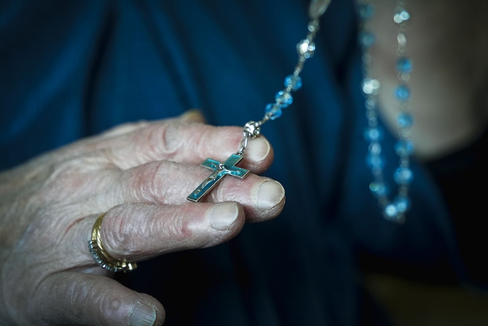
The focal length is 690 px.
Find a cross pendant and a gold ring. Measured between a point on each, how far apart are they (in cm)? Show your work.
Cross pendant: pixel (217, 175), depth ~ 26.2 cm
Gold ring: pixel (103, 254), depth ~ 27.0 cm
Gap in the image plane ~ 5.4 cm
Depth gap = 27.0 - 26.2 = 0.8 cm
Straight-line distance = sqrt(gap in the image plane**2 + depth gap**2) = sqrt(5.4**2 + 0.8**2) = 5.5 cm
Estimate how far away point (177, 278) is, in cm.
29.9
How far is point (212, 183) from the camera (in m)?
0.258
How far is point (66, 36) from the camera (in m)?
0.372
